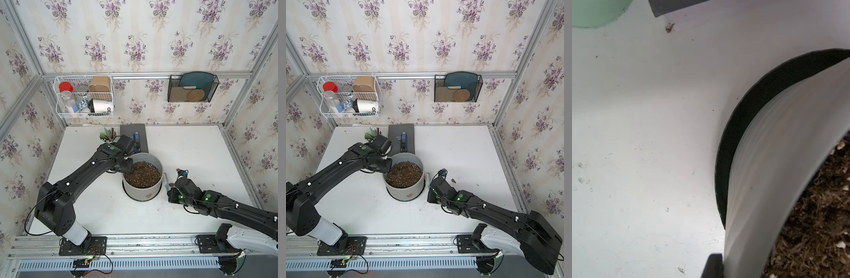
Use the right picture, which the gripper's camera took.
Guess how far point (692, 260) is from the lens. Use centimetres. about 24.9 centimetres
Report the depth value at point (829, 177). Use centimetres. about 13.7 centimetres
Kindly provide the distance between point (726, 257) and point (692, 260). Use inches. about 7.6 inches
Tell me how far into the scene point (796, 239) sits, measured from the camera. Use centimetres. about 13.9 centimetres
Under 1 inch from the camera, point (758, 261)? nope
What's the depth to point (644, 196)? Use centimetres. about 24.5 centimetres
